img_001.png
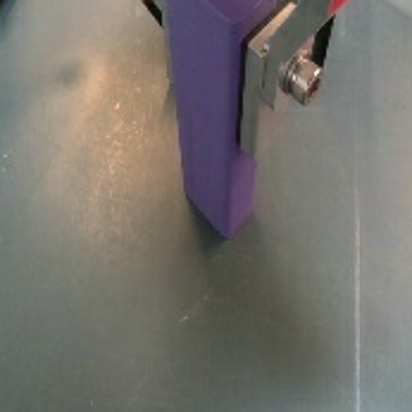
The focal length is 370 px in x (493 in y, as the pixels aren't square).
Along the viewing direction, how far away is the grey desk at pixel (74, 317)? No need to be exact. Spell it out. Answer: One hundred seventy-three millimetres.
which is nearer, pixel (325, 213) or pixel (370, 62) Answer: Pixel (325, 213).
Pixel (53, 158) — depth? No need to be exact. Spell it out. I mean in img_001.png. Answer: Two hundred eight millimetres.
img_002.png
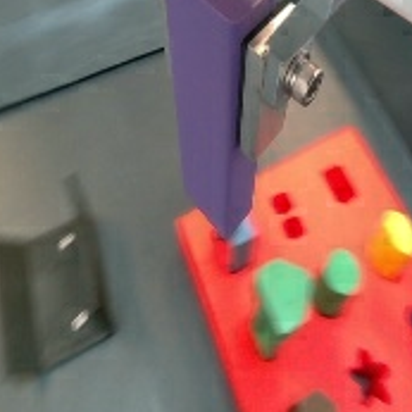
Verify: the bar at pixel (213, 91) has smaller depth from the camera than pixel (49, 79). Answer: Yep.
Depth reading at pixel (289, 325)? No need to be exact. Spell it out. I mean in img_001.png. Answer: One hundred sixty-nine millimetres.
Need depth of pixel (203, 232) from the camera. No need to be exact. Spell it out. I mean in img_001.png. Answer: One hundred eighty-eight millimetres.
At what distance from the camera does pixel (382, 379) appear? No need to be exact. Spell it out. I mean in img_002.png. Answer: Three hundred forty-nine millimetres.
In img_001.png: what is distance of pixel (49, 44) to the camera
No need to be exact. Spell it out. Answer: Two hundred forty-five millimetres.
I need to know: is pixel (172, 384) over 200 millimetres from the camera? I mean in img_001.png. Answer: Nope.
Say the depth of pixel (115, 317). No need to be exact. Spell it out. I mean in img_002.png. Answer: Four hundred twenty-five millimetres.
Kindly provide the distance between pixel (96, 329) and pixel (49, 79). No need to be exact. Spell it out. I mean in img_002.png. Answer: Two hundred ninety-four millimetres.
